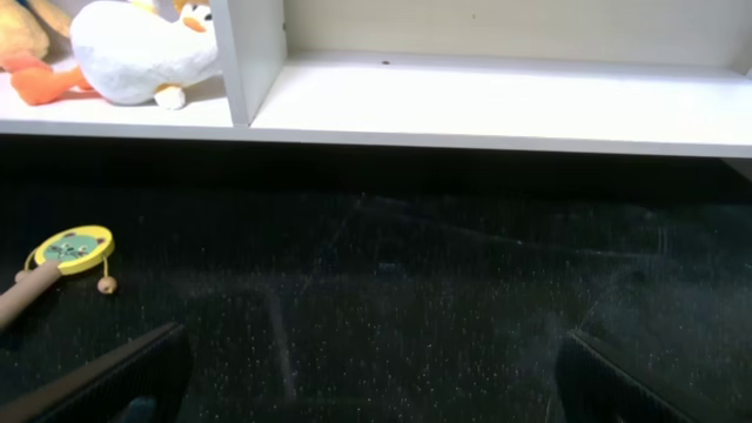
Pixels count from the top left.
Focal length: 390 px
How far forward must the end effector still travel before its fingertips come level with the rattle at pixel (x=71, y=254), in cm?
16.2 cm
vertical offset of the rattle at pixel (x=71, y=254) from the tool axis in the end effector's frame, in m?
0.088 m down
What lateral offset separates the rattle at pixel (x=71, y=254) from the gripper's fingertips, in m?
0.232 m to the left
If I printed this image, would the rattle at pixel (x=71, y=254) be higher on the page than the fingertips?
yes
